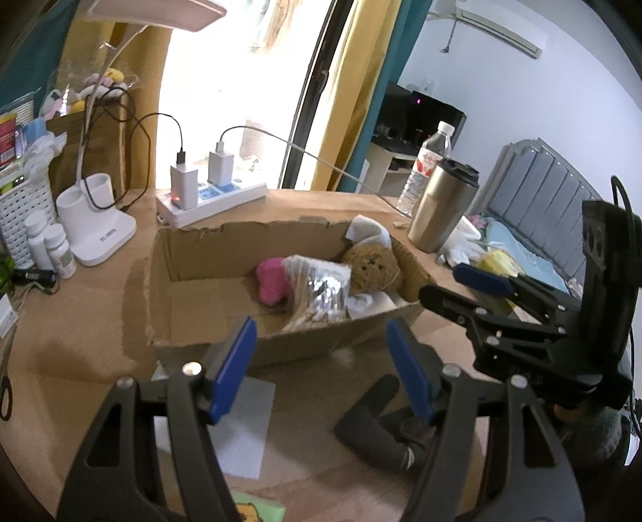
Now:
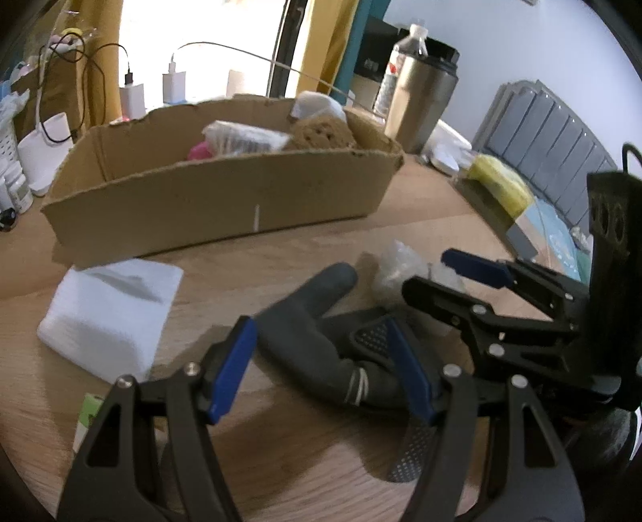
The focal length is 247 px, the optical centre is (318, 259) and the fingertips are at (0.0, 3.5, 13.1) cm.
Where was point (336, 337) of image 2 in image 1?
[391, 429]
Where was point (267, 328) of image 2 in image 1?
[345, 428]
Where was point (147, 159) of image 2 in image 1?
[215, 266]
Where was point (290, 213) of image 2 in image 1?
[355, 341]
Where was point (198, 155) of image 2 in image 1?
[269, 275]
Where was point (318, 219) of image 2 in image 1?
[370, 338]
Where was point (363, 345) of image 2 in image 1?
[408, 432]
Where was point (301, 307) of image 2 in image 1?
[365, 410]
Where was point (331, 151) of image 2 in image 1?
[391, 308]
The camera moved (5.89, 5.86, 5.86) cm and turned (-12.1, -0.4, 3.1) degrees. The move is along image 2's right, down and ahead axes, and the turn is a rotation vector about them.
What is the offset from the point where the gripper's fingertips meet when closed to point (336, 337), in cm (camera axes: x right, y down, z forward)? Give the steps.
Same point in image 1: (391, 429)
Lens distortion: too large to triangulate
Depth ≈ 13.0 cm
Right of the camera = (x - centre x) × depth / focal length = (336 - 318) × 13.0 / 247 = 0.9 cm
Down from the camera = (y - centre y) × depth / focal length = (337 - 259) × 13.0 / 247 = 4.1 cm
From the fingertips = (right, down, depth) - fingertips = (0.9, 4.1, 13.0) - (0.0, 3.5, 13.1) = (0.9, 0.6, -0.1) cm
Would closing now pinch that exact spot? yes
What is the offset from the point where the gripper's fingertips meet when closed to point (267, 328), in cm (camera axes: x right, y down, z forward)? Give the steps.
Same point in image 1: (345, 428)
Lens distortion: too large to triangulate
Depth ≈ 12.4 cm
Right of the camera ≈ -2.7 cm
Down from the camera ≈ 3.6 cm
From the fingertips = (right, down, depth) - fingertips = (-2.7, 3.6, 12.4) - (0.0, 3.5, 13.1) = (-2.7, 0.1, -0.7) cm
Would closing now pinch that exact spot? maybe
